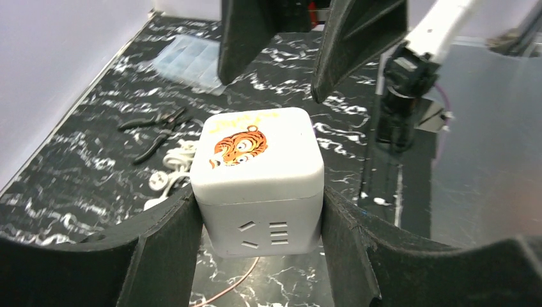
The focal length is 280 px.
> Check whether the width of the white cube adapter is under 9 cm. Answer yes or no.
Yes.
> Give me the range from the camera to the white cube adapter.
Roughly 10.8 cm.
